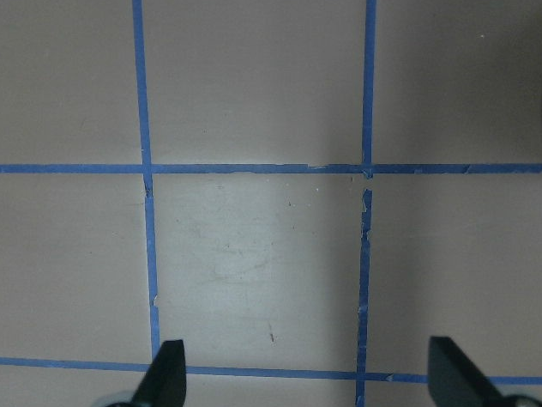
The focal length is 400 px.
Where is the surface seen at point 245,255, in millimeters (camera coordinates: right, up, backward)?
(-29, -59, -449)

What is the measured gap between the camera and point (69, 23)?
0.421m

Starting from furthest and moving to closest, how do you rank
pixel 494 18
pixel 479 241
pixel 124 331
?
1. pixel 124 331
2. pixel 479 241
3. pixel 494 18

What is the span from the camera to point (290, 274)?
17.66 inches

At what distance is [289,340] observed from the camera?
1.516 ft

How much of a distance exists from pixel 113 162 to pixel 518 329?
0.486 m

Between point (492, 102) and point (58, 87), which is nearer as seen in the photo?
point (492, 102)

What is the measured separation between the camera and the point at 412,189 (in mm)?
422

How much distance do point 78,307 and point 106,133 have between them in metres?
0.212

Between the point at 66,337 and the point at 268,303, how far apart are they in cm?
25.3

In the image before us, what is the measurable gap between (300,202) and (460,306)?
0.699 feet

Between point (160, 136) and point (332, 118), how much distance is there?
0.187 m

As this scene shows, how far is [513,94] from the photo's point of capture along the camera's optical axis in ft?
1.306

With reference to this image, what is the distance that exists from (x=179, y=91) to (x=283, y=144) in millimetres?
125

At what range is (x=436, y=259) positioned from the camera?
0.432 m

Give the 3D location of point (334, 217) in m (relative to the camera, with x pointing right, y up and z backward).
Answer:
(0.070, -0.015, -0.434)

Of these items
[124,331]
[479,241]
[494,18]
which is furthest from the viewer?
[124,331]

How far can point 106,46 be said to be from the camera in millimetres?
423

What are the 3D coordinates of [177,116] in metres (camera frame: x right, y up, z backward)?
(-0.101, 0.094, -0.429)

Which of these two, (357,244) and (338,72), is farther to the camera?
(357,244)

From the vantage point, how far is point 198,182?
1.443ft

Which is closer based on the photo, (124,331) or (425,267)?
(425,267)

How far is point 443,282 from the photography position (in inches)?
17.16
